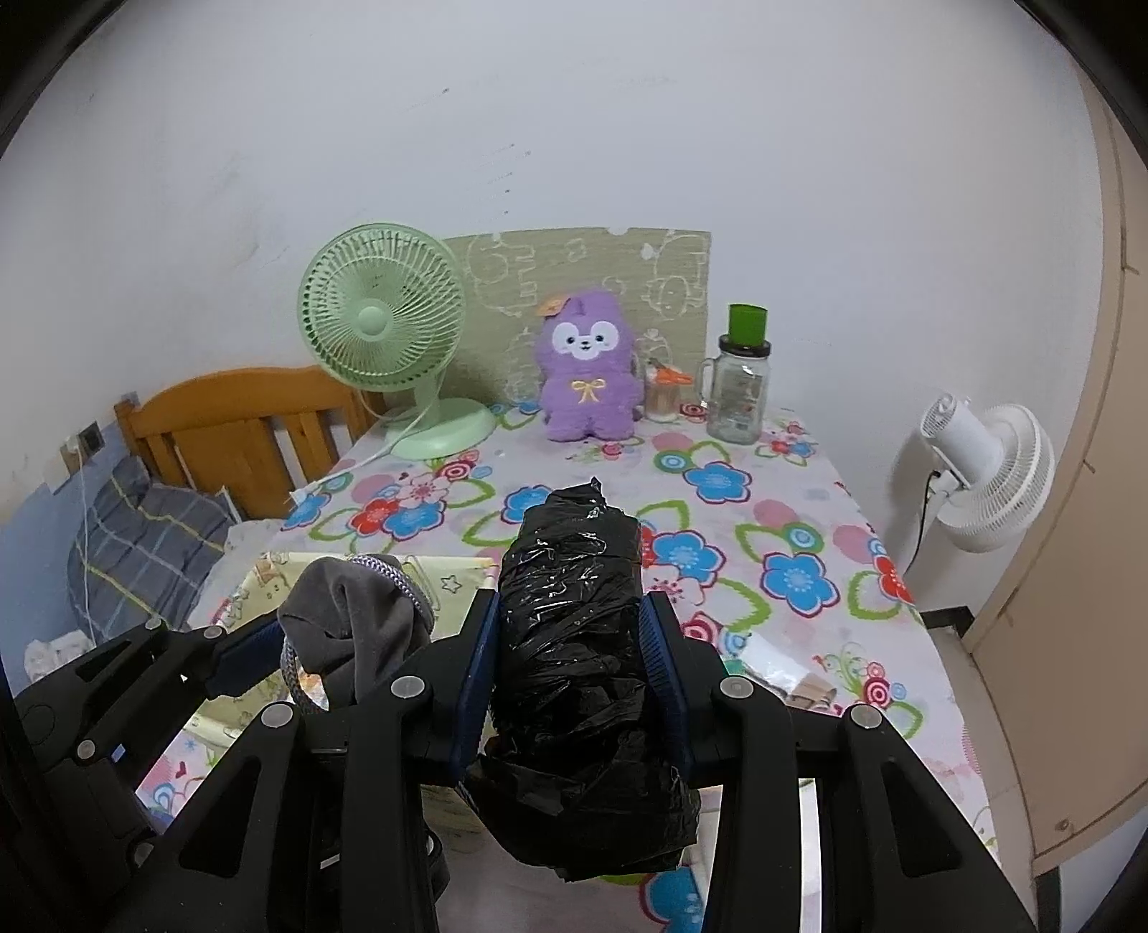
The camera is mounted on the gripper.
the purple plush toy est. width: 4.8 inches
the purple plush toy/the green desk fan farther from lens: the purple plush toy
